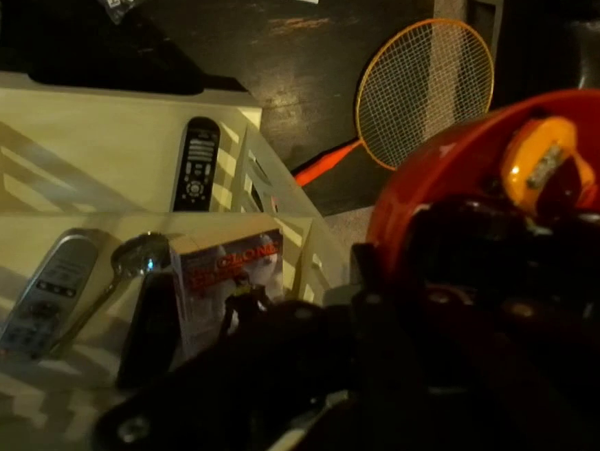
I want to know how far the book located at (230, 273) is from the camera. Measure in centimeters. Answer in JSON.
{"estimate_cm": 49.4}
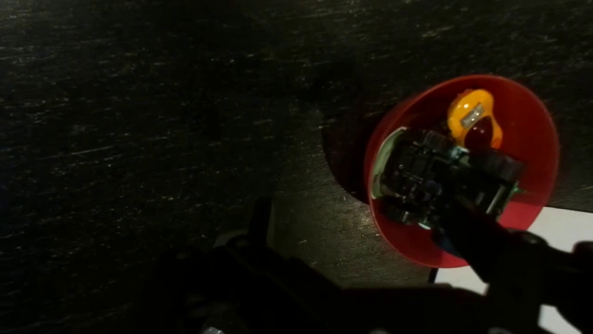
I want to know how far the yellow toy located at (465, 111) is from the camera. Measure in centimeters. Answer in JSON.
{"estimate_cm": 19.0}
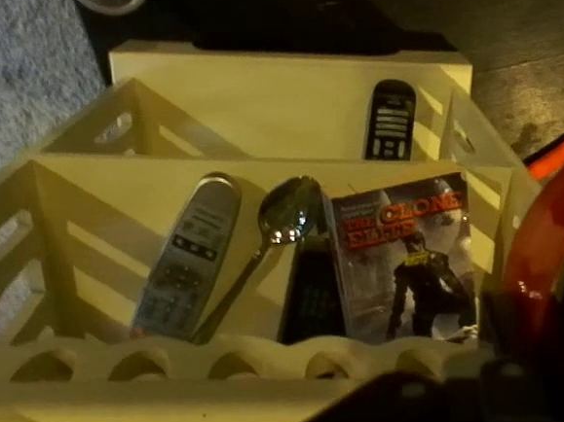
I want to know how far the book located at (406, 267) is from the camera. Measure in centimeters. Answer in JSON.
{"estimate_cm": 55.3}
